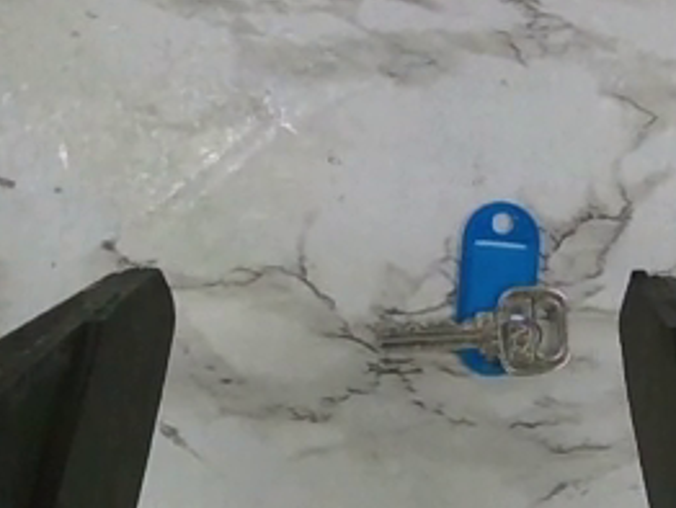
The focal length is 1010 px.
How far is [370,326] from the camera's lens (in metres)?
0.288

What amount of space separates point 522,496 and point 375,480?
0.042m

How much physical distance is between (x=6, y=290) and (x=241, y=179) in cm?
7.0

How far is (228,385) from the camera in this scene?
0.288 m

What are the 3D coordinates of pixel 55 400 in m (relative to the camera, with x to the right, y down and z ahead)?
(-0.029, 0.015, 0.110)

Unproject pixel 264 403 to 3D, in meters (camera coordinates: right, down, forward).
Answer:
(-0.020, 0.041, 0.288)

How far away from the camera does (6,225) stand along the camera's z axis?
0.940ft

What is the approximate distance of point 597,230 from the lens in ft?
0.940

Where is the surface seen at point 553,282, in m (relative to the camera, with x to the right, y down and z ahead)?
(0.062, 0.008, 0.287)

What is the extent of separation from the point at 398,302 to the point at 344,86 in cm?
6.3

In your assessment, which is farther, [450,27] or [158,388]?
[450,27]

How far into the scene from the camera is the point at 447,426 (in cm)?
28.9

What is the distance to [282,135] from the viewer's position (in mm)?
285

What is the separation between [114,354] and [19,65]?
17.9 cm

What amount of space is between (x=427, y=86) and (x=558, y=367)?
0.089m

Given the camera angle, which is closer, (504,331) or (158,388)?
(158,388)

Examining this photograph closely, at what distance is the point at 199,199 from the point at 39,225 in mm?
44

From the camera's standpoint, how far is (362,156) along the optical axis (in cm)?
28.6

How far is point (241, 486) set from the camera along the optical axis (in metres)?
0.289

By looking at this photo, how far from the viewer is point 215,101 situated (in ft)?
0.935
